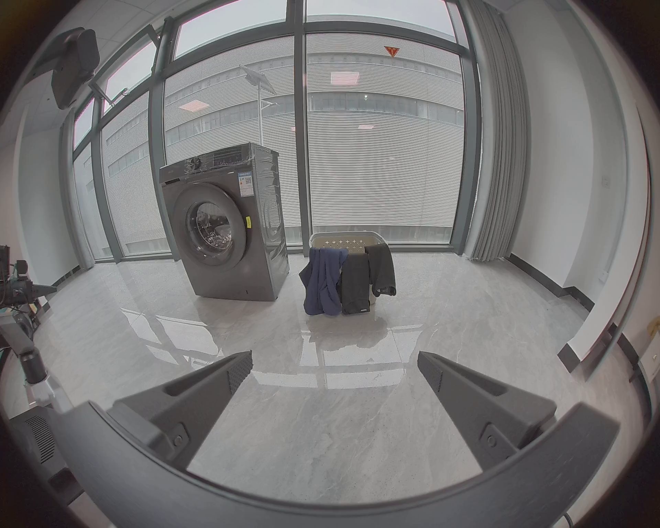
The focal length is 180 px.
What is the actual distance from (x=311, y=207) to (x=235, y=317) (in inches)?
42.17

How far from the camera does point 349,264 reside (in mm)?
804

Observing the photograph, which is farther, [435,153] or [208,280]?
[435,153]

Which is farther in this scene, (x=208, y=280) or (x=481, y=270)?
(x=481, y=270)

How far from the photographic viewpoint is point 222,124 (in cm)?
114.2

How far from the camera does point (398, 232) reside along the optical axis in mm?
1623

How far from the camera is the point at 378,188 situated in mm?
1441

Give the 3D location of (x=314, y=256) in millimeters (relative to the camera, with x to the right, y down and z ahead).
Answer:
(-73, -34, 795)

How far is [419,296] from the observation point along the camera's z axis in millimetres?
1016

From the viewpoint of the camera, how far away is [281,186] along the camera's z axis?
1408mm

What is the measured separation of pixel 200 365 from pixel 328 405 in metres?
0.565

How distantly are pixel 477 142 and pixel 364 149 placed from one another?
0.993 metres

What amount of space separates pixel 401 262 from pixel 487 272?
2.542ft

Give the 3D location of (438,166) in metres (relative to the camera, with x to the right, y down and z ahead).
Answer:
(0.965, -0.870, 1.326)

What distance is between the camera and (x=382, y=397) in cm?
51.5

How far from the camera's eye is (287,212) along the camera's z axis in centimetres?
151.1

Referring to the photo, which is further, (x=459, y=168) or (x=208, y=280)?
(x=459, y=168)

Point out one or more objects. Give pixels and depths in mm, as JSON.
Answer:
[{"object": "washing machine", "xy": [223, 223], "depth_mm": 833}, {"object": "laundry basket", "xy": [347, 241], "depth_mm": 1036}]
